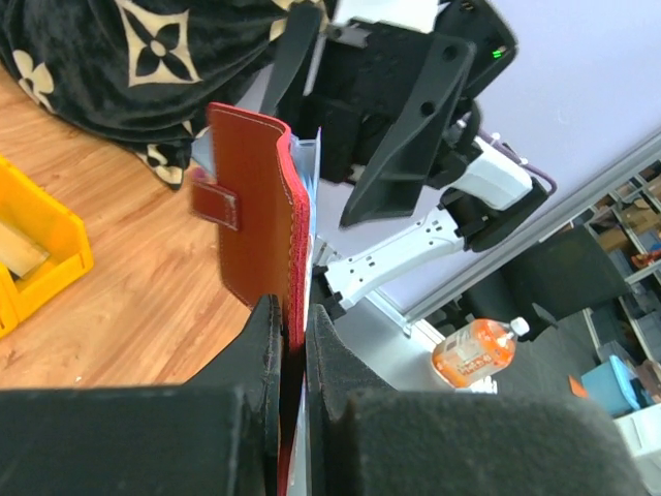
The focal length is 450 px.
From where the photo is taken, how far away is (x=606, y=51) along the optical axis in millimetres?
701

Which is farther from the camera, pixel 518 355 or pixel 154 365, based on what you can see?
pixel 518 355

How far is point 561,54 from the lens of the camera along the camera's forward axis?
71.5cm

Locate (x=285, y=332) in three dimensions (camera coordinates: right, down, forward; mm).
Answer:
(-12, 22, 115)

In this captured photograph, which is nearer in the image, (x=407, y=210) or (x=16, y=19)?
(x=407, y=210)

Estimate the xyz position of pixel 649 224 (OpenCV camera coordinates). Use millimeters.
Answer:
(3741, -271, 5483)

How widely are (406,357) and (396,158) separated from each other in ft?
2.502

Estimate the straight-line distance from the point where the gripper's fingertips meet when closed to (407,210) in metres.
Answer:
0.143

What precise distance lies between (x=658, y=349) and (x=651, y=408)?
1.167m

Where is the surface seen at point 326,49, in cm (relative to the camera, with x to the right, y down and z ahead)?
(-0.3, -12.4, 27.9)

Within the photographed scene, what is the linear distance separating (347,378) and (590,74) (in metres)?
0.807

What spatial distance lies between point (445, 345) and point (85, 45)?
2.785 ft

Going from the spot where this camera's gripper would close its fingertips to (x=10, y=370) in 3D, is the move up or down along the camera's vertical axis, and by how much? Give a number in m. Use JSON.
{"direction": "down", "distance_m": 0.109}

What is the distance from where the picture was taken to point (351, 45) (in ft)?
0.898

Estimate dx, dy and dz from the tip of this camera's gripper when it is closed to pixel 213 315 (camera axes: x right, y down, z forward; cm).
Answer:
(-16.7, 8.2, 51.4)

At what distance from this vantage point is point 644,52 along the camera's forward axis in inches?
27.22

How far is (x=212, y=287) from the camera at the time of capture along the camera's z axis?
0.698 m

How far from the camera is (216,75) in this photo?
2.238 feet

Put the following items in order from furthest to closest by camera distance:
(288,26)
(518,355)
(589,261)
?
(518,355)
(589,261)
(288,26)

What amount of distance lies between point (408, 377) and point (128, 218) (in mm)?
603

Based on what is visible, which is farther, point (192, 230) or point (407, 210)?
point (192, 230)

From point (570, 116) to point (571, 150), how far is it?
0.190ft

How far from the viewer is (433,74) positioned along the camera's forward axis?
0.243 m

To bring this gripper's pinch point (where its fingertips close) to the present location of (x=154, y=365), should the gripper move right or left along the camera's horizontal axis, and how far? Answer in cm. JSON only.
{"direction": "left", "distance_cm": 21.4}

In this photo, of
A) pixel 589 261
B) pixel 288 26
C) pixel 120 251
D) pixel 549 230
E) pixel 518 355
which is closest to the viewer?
pixel 288 26

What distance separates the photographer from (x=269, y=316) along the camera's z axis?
0.124m

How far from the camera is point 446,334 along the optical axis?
2.549 meters
